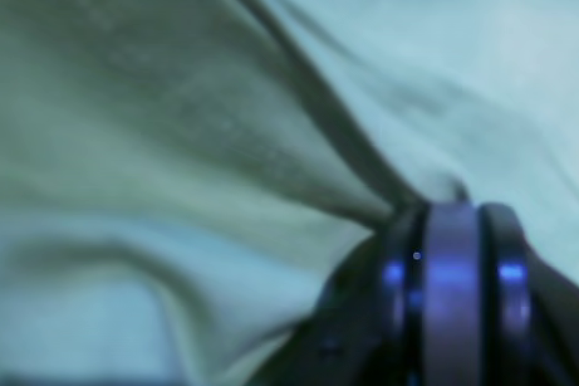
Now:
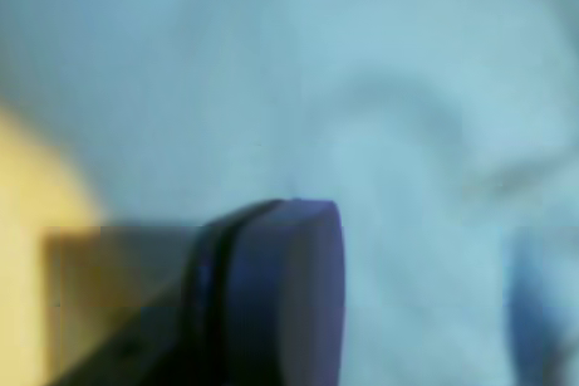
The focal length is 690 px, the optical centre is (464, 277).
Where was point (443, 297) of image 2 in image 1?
out of view
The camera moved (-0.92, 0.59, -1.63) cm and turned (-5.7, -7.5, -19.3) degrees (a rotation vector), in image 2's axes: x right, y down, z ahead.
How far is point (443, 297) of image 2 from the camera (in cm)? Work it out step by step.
In image 1: out of view, so can't triangulate
Depth by eye ≈ 16.1 cm
